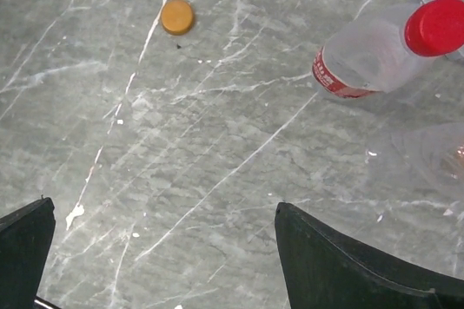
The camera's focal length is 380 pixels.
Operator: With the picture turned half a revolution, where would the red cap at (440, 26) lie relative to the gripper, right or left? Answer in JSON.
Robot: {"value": "left"}
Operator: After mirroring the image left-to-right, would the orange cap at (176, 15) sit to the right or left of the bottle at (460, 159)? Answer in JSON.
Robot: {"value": "right"}
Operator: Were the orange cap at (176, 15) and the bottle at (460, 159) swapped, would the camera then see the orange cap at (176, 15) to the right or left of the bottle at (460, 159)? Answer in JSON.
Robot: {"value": "right"}
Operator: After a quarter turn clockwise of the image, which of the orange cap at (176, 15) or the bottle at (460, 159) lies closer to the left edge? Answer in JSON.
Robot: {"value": "the bottle"}
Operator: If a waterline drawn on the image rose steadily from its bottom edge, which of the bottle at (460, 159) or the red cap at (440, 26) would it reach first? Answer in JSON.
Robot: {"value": "the bottle"}
